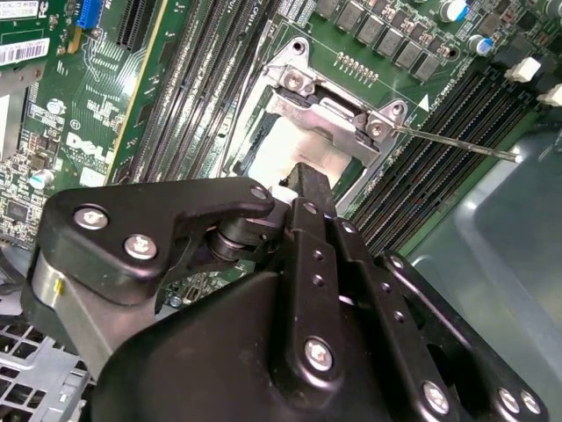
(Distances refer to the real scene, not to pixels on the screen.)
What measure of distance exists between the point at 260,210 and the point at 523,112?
14.5 cm

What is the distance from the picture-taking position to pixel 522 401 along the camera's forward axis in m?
0.08

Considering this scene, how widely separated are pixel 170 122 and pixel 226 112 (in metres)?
0.03

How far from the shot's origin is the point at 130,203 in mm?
83

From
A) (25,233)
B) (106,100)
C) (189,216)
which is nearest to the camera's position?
(189,216)

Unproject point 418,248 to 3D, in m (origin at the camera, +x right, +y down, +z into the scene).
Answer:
(0.085, 0.025, 0.212)

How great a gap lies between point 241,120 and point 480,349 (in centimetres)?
13.7

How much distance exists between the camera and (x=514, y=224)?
16.4cm

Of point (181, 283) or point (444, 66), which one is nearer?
point (444, 66)

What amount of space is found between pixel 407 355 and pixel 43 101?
19.8cm

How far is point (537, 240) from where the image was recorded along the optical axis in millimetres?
149

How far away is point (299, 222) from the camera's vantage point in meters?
0.11

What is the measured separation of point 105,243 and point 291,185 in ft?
0.32

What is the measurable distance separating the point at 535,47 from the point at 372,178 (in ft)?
0.30

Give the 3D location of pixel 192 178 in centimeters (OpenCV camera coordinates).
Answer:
(-4.8, -1.7, 19.3)

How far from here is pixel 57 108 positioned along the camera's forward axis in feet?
0.57

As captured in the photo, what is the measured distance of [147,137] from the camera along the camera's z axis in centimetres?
17.9

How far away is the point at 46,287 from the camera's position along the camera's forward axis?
0.07m

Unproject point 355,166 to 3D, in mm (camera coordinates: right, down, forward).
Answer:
(39, -22, 182)

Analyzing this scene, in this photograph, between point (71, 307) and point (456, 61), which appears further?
point (456, 61)

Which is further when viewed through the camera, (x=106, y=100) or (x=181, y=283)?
(x=181, y=283)

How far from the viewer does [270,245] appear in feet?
0.39

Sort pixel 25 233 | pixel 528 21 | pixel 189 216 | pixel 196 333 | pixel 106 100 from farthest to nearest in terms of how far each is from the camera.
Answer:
pixel 25 233, pixel 106 100, pixel 528 21, pixel 189 216, pixel 196 333
